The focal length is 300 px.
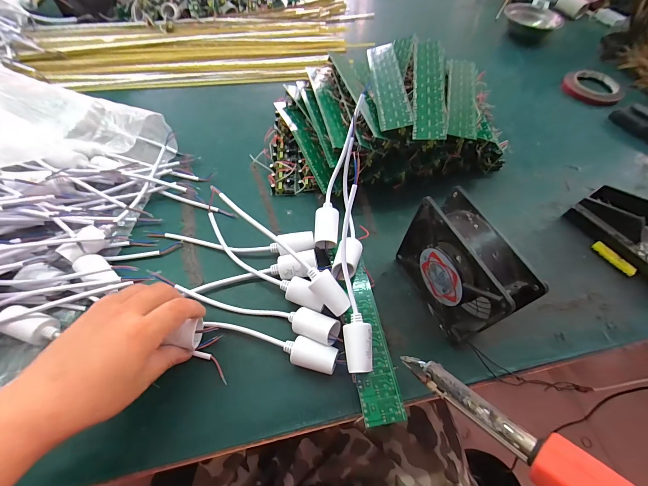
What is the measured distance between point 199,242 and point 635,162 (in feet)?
2.233

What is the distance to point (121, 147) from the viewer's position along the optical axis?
421 mm

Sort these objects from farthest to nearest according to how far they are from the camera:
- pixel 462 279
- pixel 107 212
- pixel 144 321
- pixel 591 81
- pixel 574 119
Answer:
pixel 591 81 → pixel 574 119 → pixel 107 212 → pixel 462 279 → pixel 144 321

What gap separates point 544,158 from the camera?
0.474 meters

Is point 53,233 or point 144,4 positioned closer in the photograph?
point 53,233

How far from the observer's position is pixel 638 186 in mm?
463

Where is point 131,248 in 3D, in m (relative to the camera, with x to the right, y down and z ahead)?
(-0.234, 0.007, 0.370)

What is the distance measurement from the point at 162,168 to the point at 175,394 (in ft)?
0.982

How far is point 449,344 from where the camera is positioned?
0.318 metres

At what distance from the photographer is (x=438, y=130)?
0.335m

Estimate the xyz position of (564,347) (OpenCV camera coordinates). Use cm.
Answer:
(26.6, 11.5, 32.2)

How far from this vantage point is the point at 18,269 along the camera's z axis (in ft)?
1.087

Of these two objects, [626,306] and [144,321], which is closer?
[144,321]

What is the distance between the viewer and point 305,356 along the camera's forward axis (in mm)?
285

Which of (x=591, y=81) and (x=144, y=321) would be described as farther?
(x=591, y=81)

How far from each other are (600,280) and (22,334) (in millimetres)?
636

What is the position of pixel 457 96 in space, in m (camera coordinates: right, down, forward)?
(0.186, -0.204, 0.416)

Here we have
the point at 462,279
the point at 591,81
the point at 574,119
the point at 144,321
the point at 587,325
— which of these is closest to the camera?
the point at 144,321

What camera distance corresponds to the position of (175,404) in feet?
0.937

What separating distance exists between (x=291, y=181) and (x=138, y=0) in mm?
543

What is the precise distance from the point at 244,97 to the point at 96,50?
29.7cm

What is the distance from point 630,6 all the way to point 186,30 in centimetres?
110.0

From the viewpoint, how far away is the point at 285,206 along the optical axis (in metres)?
0.416
